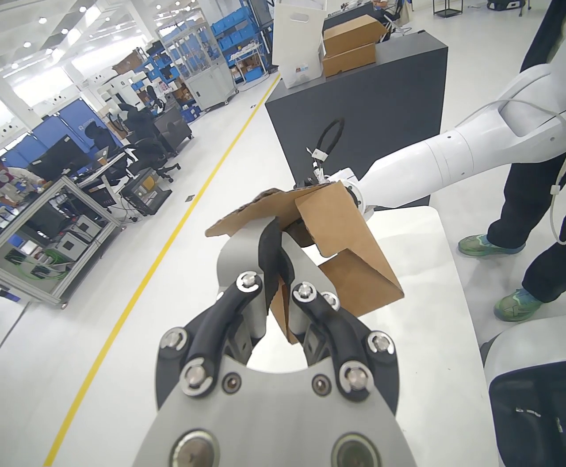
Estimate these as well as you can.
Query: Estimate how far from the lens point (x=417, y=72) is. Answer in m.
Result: 0.750m.
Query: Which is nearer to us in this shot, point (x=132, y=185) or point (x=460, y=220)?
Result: Point (x=460, y=220).
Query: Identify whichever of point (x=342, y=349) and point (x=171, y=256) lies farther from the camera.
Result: Point (x=171, y=256).
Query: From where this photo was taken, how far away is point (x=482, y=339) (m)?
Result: 0.840m.
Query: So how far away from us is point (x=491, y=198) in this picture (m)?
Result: 1.195m.
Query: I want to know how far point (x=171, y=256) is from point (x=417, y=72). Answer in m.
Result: 2.138m.
